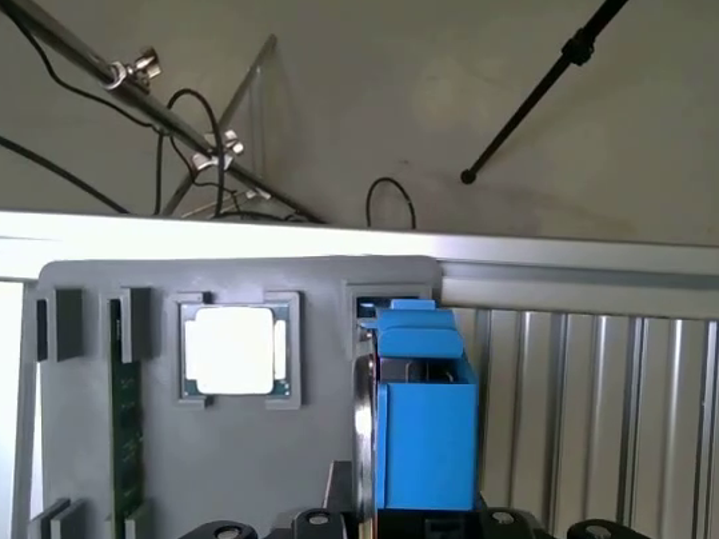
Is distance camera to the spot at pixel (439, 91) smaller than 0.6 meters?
No
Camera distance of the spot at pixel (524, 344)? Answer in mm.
I'd estimate 274 millimeters.
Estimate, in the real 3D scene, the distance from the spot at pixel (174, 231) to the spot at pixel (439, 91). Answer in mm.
Approximately 934 millimeters.
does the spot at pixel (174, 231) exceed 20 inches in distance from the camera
No
